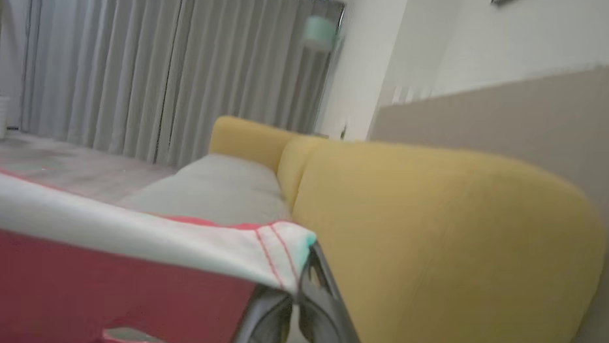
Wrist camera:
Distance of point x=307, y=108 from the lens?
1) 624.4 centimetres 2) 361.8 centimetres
2
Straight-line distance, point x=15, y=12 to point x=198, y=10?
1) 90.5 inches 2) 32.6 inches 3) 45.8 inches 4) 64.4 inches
4
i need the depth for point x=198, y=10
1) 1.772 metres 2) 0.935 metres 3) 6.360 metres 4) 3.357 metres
4
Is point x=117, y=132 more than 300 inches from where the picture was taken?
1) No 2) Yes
1
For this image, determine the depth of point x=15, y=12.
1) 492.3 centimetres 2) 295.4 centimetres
2
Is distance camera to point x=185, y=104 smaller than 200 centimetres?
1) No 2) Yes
1
